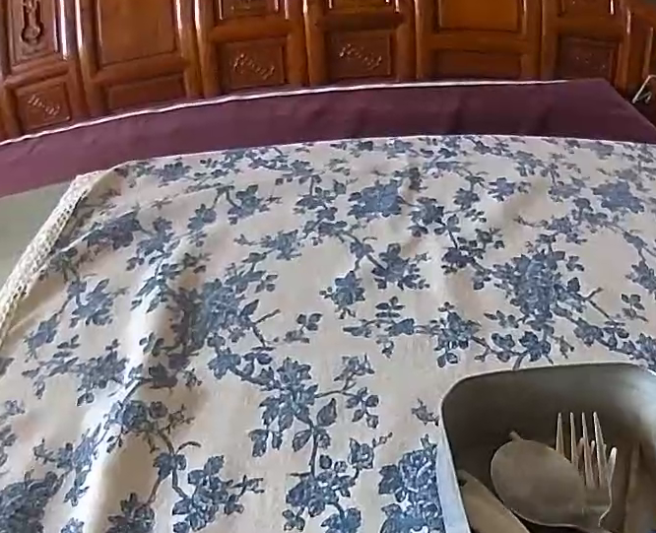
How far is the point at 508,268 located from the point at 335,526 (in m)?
0.251

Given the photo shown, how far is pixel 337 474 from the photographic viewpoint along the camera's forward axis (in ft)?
0.977

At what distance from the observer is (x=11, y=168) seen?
1.075 meters

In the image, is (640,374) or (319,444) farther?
(319,444)

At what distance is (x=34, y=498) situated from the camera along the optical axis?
297mm

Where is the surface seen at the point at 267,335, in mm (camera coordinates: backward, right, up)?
(-396, -40, -45)

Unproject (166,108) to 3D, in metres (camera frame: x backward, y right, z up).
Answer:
(-1.208, -0.332, 0.339)

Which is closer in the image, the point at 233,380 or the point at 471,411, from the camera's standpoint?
the point at 471,411

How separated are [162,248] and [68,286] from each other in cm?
8.5

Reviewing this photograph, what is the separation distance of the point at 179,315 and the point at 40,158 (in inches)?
33.75

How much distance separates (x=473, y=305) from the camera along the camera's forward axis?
0.406 meters

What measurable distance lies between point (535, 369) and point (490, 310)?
128mm

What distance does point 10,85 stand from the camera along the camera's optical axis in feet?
4.065

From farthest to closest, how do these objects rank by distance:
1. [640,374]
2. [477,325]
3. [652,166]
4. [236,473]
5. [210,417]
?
[652,166] > [477,325] > [210,417] > [236,473] > [640,374]

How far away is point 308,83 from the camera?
1253 mm

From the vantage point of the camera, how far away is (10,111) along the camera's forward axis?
125.9cm

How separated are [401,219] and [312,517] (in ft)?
0.960

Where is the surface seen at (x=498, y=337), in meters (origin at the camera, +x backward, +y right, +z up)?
(-0.371, 0.108, -0.043)

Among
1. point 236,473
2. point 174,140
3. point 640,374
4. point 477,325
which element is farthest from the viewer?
point 174,140

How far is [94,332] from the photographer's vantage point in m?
0.418

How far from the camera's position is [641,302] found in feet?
1.318

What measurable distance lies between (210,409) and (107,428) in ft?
0.208

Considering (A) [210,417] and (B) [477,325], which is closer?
(A) [210,417]
